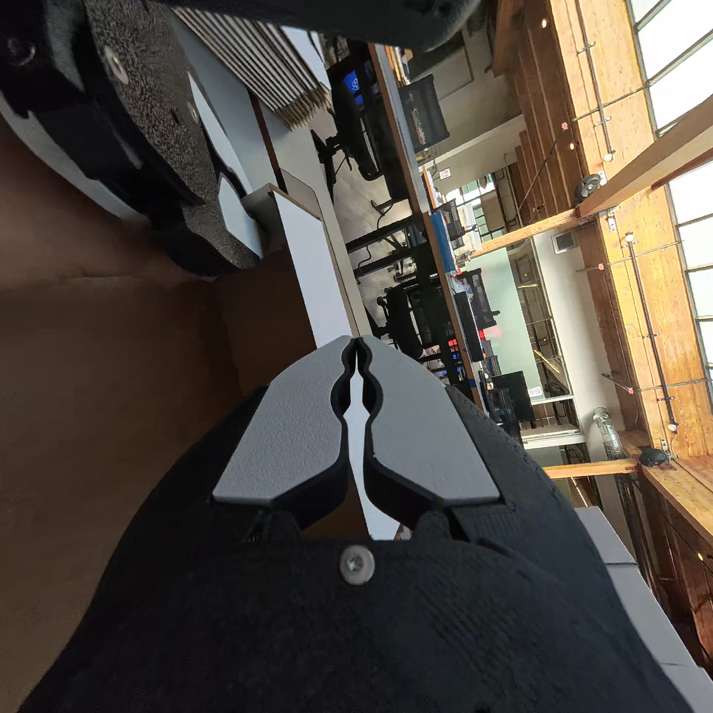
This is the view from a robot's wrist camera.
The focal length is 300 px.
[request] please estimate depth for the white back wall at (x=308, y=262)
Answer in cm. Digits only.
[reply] 17.0
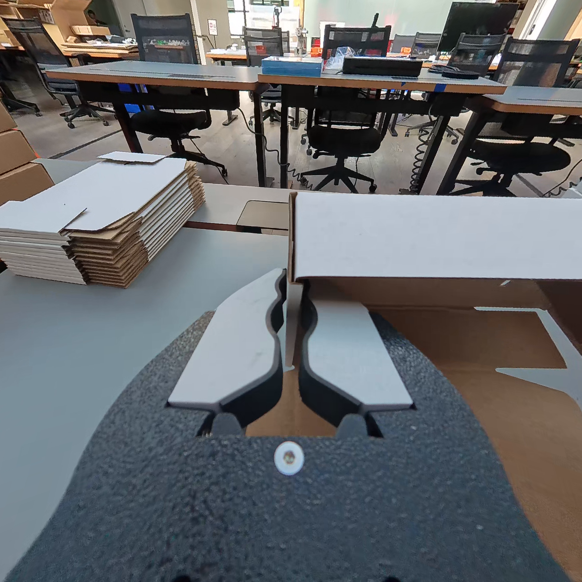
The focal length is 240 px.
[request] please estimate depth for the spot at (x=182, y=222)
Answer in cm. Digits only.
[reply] 40.6
